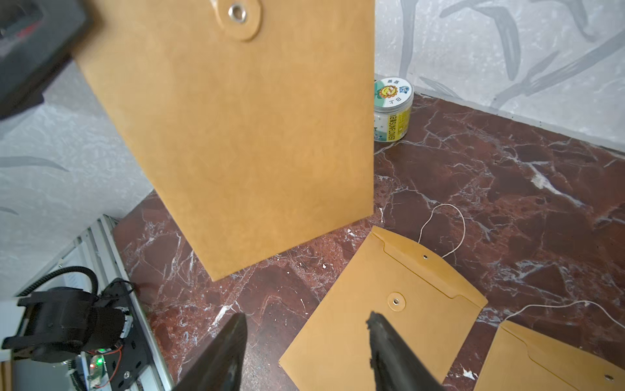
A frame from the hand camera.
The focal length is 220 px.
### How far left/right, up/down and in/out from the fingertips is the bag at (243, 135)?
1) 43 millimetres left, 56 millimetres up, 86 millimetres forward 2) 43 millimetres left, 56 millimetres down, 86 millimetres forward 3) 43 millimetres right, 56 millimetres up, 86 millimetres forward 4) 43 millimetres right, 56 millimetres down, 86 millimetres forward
1

